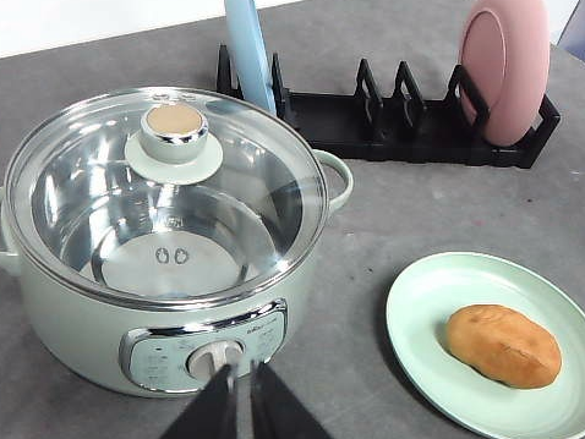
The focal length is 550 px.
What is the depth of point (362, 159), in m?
0.700
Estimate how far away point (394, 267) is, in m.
0.585
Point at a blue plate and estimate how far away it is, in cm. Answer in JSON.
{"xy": [245, 44], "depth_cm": 55.6}
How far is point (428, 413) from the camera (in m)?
0.473
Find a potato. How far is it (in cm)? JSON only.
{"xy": [493, 338], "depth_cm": 47.2}
